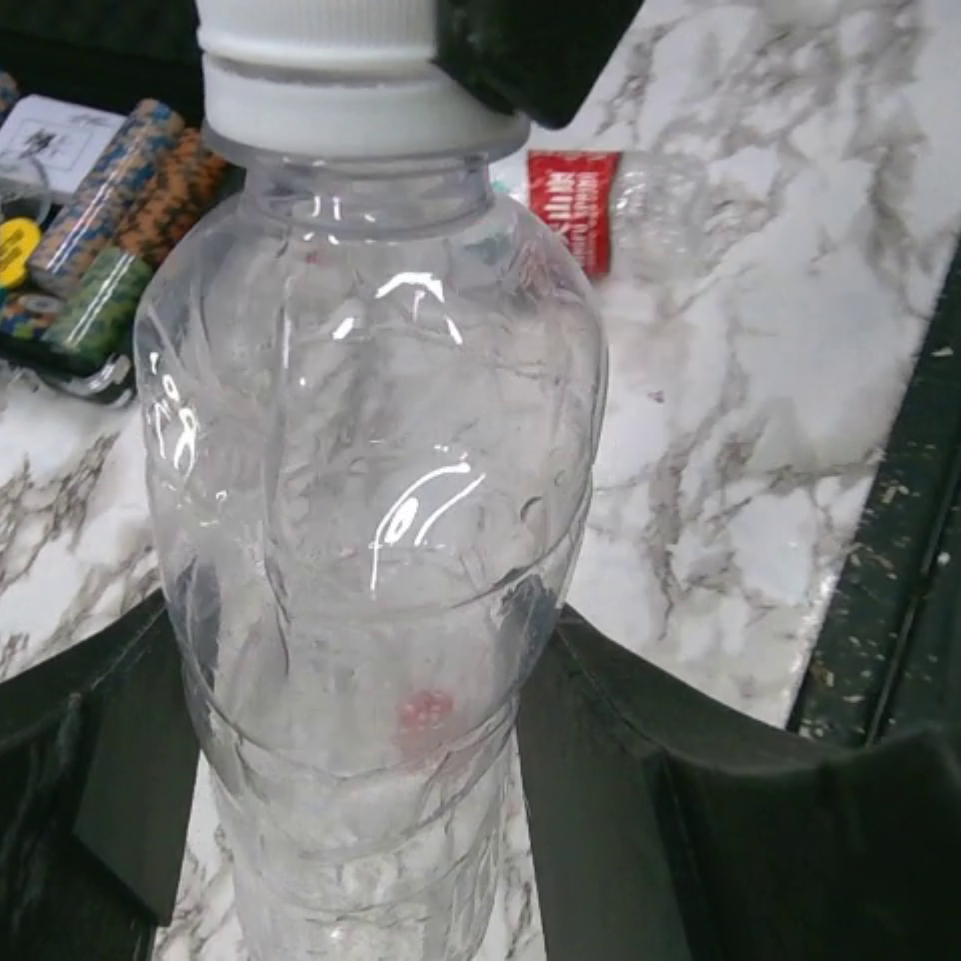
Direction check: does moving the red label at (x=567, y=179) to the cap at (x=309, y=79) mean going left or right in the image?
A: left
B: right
A
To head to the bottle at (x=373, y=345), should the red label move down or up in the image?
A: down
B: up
A
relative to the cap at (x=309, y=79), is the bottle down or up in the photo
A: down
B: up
A
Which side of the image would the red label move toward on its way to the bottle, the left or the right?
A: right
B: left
B
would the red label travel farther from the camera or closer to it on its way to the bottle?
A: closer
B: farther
A
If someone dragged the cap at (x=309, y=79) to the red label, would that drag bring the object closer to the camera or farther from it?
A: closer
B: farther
B
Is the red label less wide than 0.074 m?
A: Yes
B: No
A
